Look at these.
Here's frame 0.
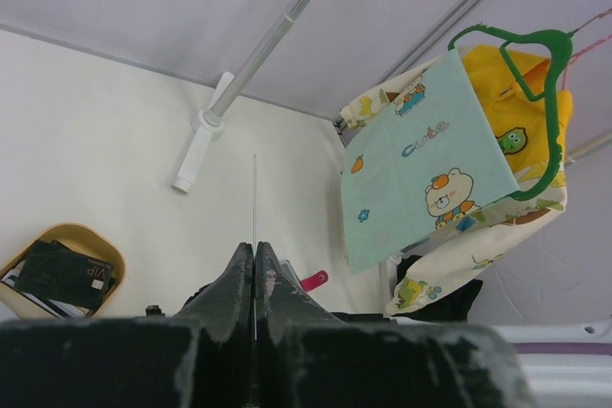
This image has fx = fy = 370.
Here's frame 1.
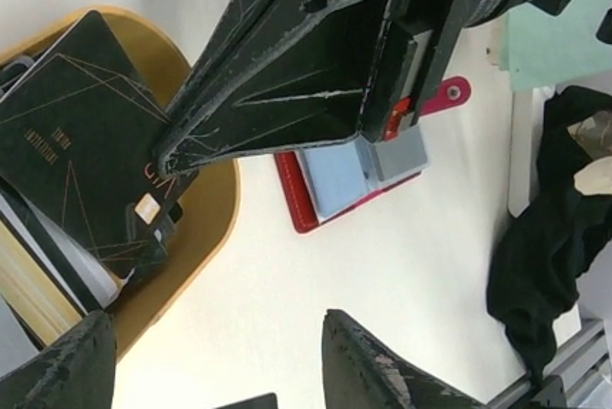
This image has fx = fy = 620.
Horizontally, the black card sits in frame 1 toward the left.
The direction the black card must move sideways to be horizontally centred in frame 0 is right.
